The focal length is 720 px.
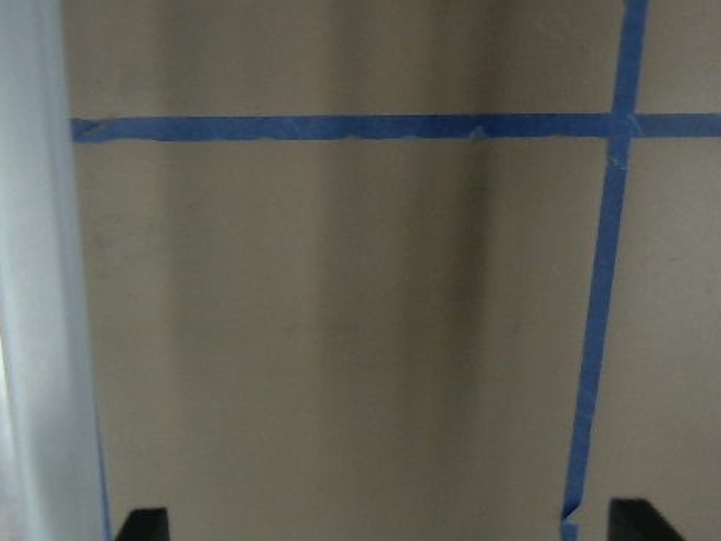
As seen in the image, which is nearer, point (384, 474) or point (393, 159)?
point (393, 159)

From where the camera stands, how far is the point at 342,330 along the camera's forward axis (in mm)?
331

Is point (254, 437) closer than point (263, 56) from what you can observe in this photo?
No

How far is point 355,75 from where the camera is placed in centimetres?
29.2

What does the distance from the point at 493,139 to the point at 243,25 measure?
113 millimetres

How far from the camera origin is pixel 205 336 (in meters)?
0.33

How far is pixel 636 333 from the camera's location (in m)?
0.35

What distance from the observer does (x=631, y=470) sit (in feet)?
1.23

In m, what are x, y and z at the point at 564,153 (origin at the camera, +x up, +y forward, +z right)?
(0.050, 0.312, 0.087)

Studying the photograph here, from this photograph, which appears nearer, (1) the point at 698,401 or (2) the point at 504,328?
(2) the point at 504,328

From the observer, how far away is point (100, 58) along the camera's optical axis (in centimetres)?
28.0

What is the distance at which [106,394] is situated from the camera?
0.33 m

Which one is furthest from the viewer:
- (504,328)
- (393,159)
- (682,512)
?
(682,512)

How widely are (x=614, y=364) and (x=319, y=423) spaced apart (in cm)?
14.4

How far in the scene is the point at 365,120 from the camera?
0.980 feet

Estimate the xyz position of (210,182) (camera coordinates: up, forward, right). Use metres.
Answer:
(0.037, 0.301, -0.063)

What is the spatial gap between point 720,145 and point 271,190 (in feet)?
0.64

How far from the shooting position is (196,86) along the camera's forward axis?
28.7 cm

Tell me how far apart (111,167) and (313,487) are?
182mm

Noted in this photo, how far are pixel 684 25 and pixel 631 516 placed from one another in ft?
0.76

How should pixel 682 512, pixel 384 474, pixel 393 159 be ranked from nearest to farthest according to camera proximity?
pixel 393 159 < pixel 384 474 < pixel 682 512

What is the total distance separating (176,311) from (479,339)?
5.49 inches

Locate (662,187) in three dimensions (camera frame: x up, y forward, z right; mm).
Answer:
(36, 321, 132)
